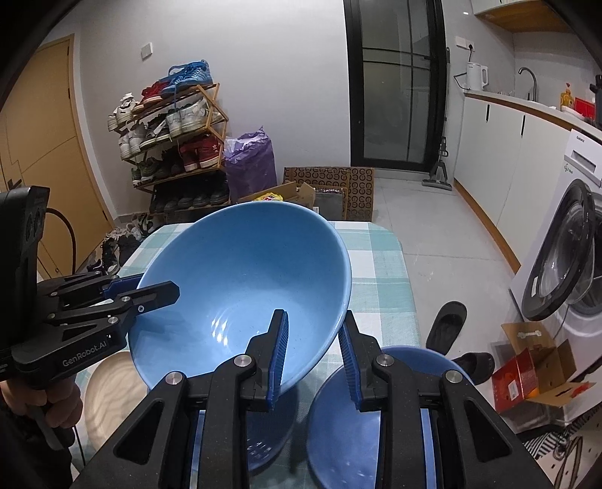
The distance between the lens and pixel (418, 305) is 86.9 cm.
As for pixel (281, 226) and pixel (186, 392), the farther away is pixel (281, 226).
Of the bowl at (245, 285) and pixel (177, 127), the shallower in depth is the bowl at (245, 285).
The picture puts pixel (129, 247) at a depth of 118.6 cm.
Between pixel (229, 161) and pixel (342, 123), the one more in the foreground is pixel (229, 161).
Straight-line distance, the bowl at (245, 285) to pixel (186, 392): 15.2 cm.
